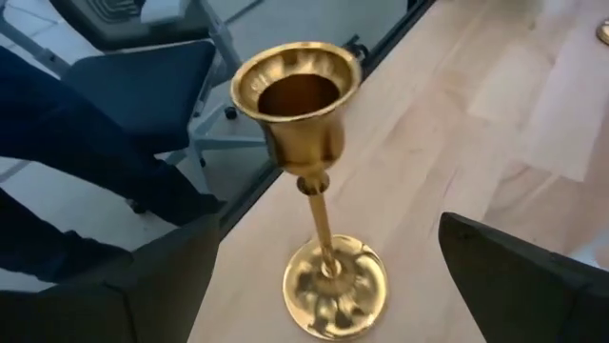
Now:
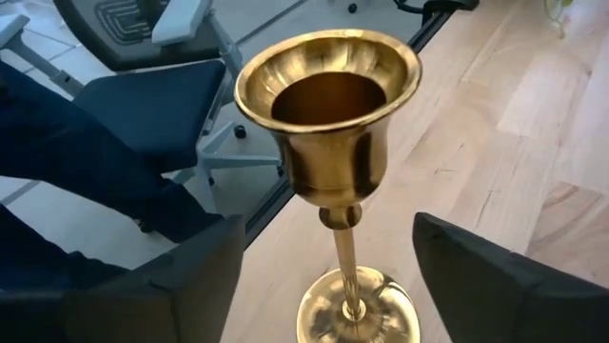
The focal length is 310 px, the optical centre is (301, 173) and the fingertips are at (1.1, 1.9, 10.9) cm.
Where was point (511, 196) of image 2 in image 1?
[474, 174]
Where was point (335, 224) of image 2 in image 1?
[310, 191]
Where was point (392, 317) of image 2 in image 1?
[364, 278]
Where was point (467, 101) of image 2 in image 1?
[442, 87]
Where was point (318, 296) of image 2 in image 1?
[301, 261]
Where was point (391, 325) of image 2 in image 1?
[362, 283]
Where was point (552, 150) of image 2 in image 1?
[513, 133]
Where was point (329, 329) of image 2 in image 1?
[311, 287]
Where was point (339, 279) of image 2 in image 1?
[319, 244]
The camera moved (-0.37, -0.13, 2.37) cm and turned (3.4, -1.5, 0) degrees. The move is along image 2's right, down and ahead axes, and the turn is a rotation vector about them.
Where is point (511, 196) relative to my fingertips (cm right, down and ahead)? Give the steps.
In image 1: (474, 174)
Lens distortion: small
Without the rotation = (474, 174) rotated by (-3.4, 1.5, 0) degrees = (485, 193)
Parallax in x = 485 - 511 = -26 px
Pixels from centre = 485 - 301 = 184 px
Depth = (focal length * move right - pixels from centre * move ahead) / parallax = (310 * (-0.37) - 184 * 2.37) / (-26) = (-114.7 - 436.08) / (-26) = -550.78 / (-26) = 21.2 cm
Right of the camera ~ 14.6 cm
Down from the camera ~ 1.6 cm
From the fingertips = (right, down, depth) - fingertips = (14.6, 1.6, 21.2) - (1.1, 1.9, 10.9) = (13.5, -0.3, 10.3) cm
Is that point where the fingertips would close? no
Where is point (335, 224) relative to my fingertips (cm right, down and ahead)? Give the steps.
In image 1: (310, 191)
Lens distortion: small
Without the rotation = (310, 191) rotated by (-3.4, 1.5, 0) degrees = (318, 210)
Parallax in x = 318 - 335 = -17 px
Pixels from centre = 318 - 301 = 17 px
Depth = (focal length * move right - pixels from centre * move ahead) / parallax = (310 * (-0.37) - 17 * 2.37) / (-17) = (-114.7 - 40.29) / (-17) = -154.99 / (-17) = 9.1 cm
Right of the camera = (x - centre x) * depth / focal length = (335 - 301) * 9.1 / 310 = 1.0 cm
Down from the camera = (y - centre y) * depth / focal length = (224 - 173) * 9.1 / 310 = 1.5 cm
From the fingertips = (right, down, depth) - fingertips = (1.0, 1.5, 9.1) - (1.1, 1.9, 10.9) = (-0.1, -0.4, -1.8) cm
Is that point where the fingertips would close? yes
